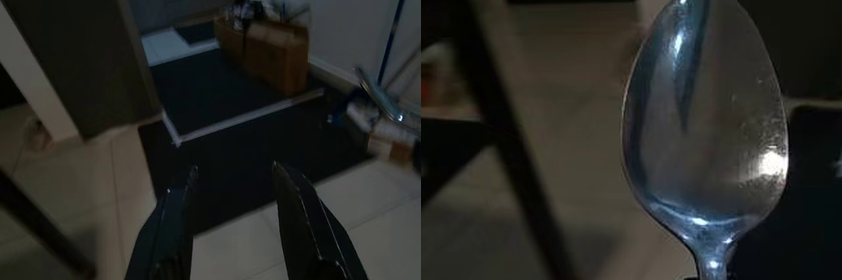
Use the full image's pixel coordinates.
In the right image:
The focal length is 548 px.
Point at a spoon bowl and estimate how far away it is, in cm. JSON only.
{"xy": [703, 141], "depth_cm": 12.3}
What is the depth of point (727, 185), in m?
0.122
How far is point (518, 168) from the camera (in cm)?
89.4
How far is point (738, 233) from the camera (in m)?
0.122
